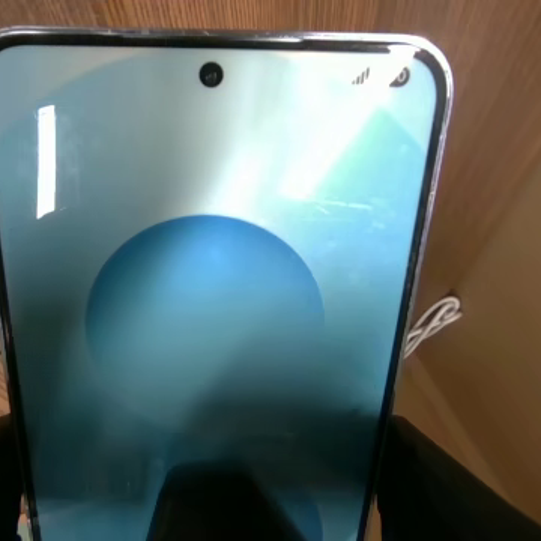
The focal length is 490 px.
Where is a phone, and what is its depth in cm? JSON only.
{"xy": [209, 163], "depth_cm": 7.3}
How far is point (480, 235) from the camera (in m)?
0.61
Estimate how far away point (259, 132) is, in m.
0.07
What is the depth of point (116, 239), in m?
0.08
